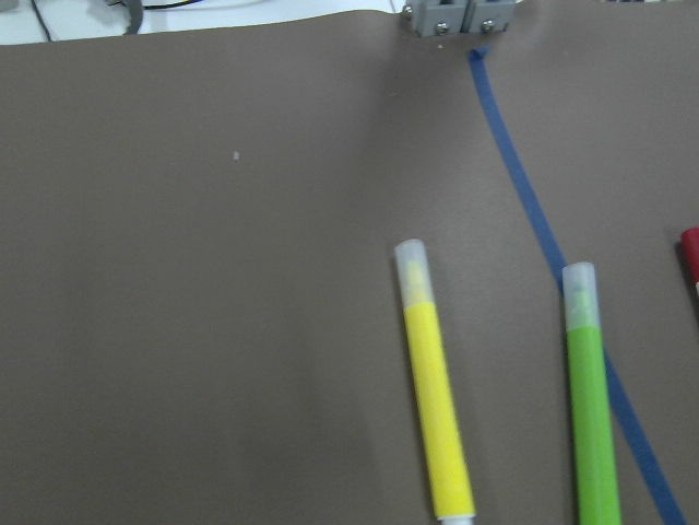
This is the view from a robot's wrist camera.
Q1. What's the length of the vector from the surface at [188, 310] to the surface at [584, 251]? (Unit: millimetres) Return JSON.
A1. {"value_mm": 218}

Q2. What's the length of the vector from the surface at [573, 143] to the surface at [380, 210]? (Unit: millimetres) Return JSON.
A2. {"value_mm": 134}

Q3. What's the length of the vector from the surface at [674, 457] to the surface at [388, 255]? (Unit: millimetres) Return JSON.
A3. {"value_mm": 168}

